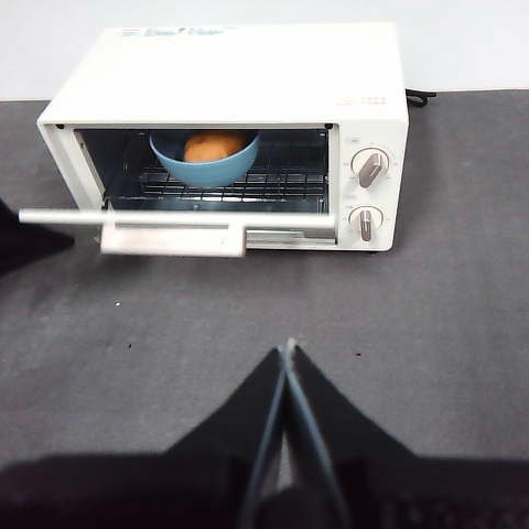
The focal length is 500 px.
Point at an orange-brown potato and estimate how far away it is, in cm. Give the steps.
Position in the image: (213, 144)
Edge pixels: (184, 147), (243, 147)
Size in pixels = 243 - 184 = 59 px
Real size ~ 6.2 cm
Depth = focal length * real size / size in pixels = 500 * 6.2 / 59 = 52.5 cm
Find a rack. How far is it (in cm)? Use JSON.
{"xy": [260, 182], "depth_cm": 59.7}
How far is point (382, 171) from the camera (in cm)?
49.6
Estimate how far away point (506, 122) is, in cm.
79.3
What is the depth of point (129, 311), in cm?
57.2
